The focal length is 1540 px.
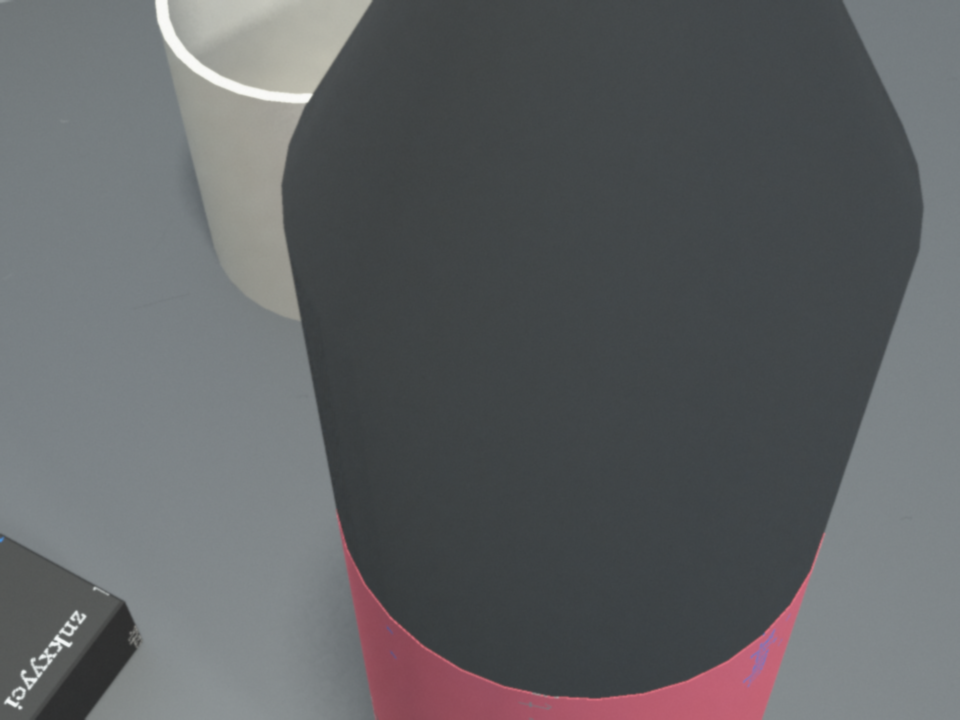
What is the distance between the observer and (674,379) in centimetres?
18.4

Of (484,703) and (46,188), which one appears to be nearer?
(484,703)

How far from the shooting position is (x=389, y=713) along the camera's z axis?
12.08 inches

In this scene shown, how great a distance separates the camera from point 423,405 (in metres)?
0.194

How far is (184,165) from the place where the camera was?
530 mm

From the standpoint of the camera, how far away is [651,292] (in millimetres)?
179

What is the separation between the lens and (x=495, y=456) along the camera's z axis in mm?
195

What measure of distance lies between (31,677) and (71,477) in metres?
0.080

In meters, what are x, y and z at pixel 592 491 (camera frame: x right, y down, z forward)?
(0.014, 0.017, 0.197)

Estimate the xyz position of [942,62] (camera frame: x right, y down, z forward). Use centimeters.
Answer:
(16.5, -10.6, 55.2)

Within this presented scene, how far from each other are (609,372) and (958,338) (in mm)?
327

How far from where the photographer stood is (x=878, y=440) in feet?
1.513

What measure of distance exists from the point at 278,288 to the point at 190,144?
0.052 metres

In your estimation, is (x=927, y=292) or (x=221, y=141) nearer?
(x=221, y=141)

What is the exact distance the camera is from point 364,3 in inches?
19.38

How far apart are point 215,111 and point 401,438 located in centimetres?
24.1

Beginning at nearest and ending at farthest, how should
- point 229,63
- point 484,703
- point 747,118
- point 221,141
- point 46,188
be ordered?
point 747,118
point 484,703
point 221,141
point 229,63
point 46,188

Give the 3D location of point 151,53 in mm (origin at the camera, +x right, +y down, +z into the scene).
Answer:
(-120, -112, 562)

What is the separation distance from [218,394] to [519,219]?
311mm

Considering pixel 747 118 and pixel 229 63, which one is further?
pixel 229 63

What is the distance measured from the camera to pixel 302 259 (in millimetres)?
203

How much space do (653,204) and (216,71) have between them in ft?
1.102

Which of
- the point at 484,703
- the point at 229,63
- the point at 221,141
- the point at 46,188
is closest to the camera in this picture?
the point at 484,703
